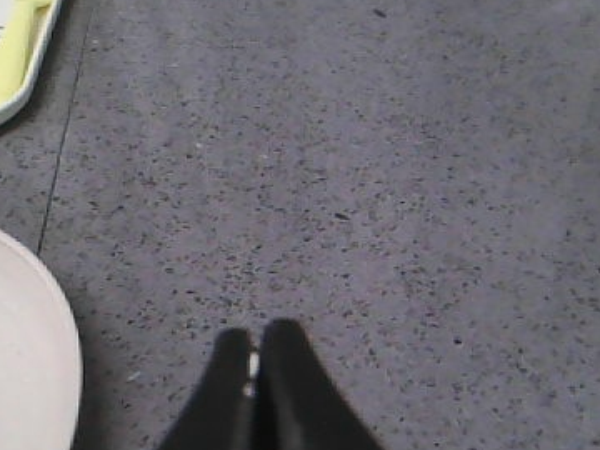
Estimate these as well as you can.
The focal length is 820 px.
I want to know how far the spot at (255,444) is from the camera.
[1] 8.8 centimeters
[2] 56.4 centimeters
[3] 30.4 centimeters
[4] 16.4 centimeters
1
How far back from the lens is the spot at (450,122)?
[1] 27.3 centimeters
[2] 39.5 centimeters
2
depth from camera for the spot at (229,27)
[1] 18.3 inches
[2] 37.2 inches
1
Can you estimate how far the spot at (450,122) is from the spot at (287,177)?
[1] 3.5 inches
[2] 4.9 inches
1
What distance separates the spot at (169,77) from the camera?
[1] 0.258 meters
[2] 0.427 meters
2
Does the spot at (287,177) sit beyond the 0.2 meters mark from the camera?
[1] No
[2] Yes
2
